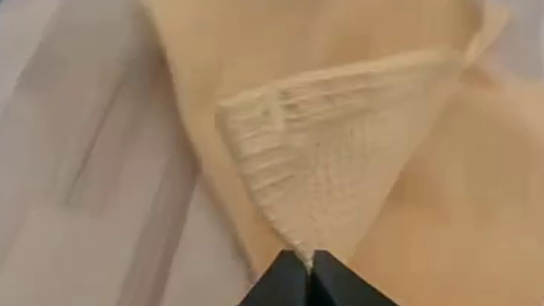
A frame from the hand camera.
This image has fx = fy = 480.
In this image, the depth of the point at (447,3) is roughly 37.7 centimeters.
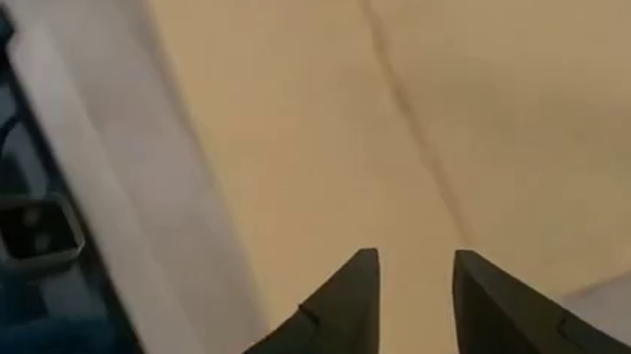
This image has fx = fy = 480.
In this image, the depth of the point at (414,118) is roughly 20.4 centimeters.
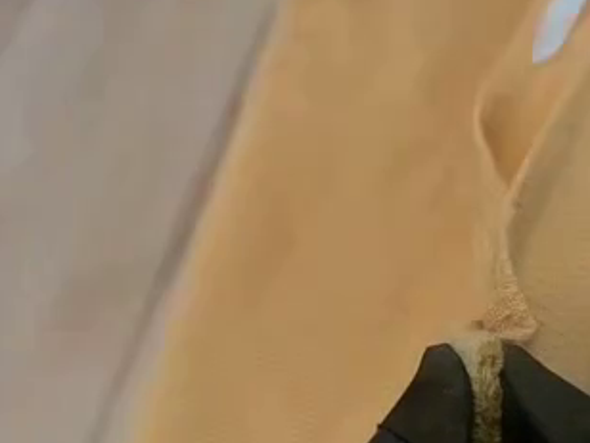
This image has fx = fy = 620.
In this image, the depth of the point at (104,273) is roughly 35.7 centimeters.
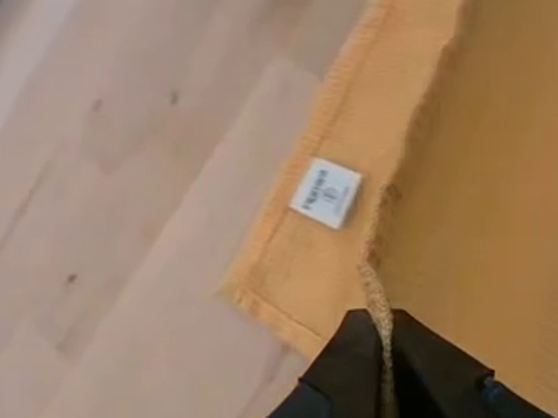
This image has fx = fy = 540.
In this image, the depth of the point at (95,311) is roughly 29.9 centimeters.
